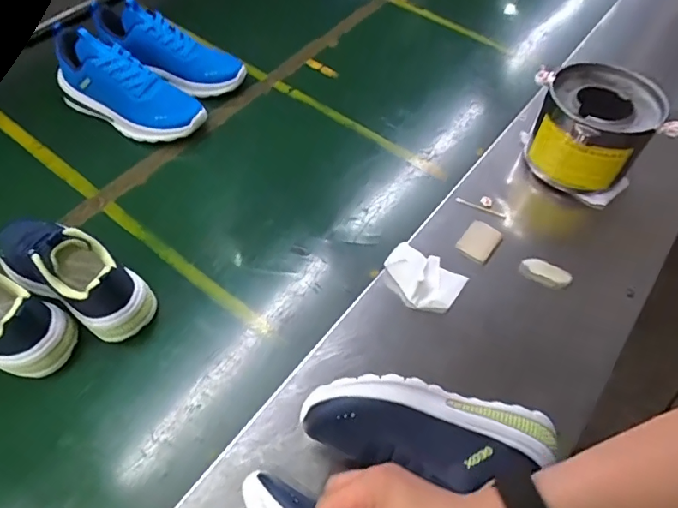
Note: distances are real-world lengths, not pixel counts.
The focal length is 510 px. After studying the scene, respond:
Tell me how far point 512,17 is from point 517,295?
79.5 centimetres

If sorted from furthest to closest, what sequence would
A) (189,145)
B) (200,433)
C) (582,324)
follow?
(189,145) → (582,324) → (200,433)

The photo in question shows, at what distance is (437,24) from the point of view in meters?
0.966

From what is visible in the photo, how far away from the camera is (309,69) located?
888 mm

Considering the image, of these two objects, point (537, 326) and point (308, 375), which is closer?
point (308, 375)

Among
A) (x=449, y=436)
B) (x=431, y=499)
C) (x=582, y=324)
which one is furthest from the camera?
(x=582, y=324)

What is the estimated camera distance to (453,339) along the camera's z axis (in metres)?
0.584

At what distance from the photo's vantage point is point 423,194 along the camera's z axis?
72.3 cm

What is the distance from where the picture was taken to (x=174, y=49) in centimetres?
77.4

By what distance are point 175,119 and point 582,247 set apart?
58.4cm

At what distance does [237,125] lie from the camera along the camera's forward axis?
0.785 meters

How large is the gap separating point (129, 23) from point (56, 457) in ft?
1.970

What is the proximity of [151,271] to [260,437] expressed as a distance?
10.41 inches

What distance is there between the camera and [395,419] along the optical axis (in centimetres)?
42.8

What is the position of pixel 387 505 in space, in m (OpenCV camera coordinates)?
(0.031, 0.160, 0.322)

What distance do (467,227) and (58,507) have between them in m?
0.536

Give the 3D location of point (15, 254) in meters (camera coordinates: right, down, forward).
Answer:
(-0.373, 0.001, 0.580)

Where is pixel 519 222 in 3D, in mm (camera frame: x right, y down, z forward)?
(238, -42, 667)

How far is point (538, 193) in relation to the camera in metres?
0.708

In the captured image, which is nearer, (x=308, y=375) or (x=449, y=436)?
(x=449, y=436)

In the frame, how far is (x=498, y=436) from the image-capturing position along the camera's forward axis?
0.430m

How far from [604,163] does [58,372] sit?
0.682m

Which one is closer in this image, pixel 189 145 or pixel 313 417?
pixel 313 417
